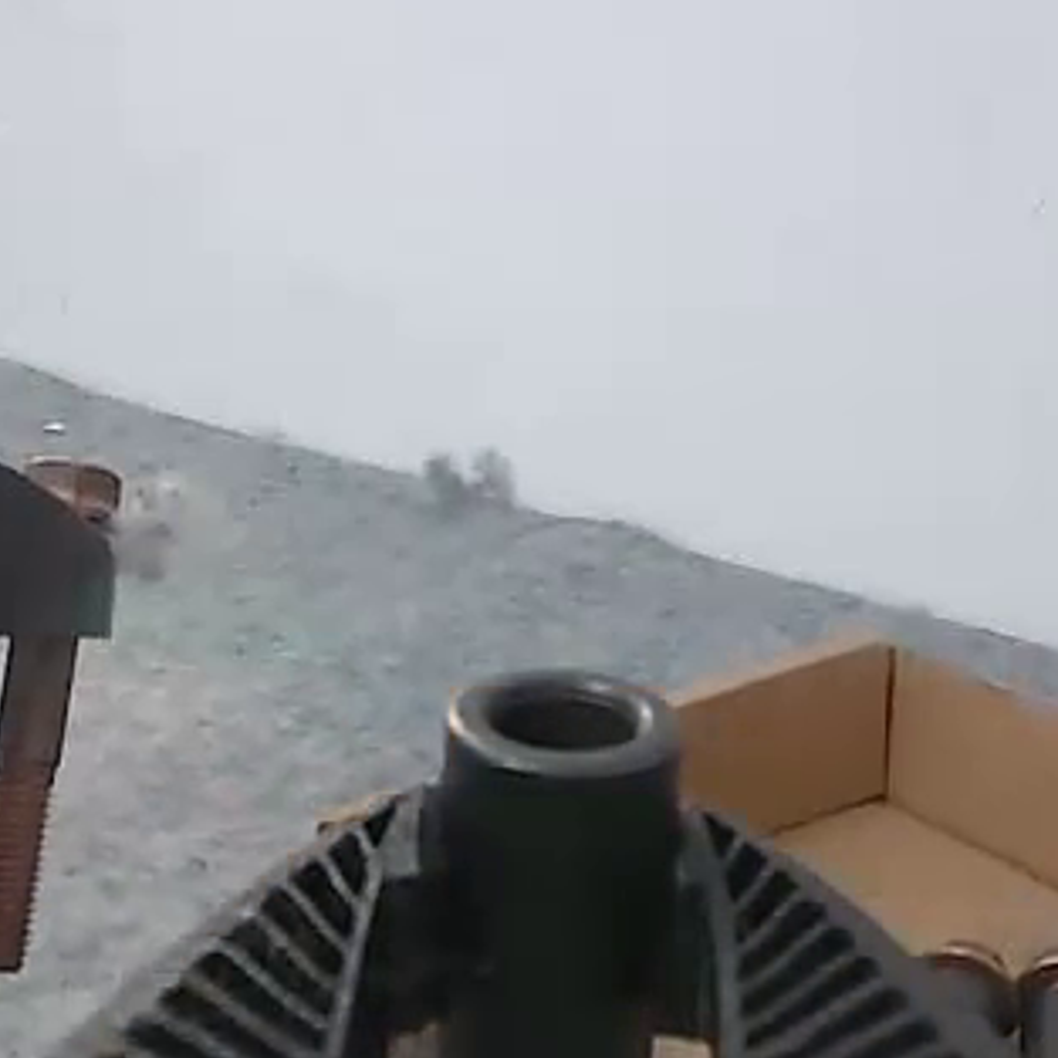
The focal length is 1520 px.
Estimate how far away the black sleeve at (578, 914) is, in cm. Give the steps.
Actual size ~ 1.8 cm
Endpoints: (437, 914), (677, 914)
Size in pixels = 677 - 437 = 240 px
Distance = focal length * actual size / size in pixels = 1520 * 1.8 / 240 = 11.4 cm
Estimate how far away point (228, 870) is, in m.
0.311
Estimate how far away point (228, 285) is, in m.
0.595
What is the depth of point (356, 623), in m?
0.434
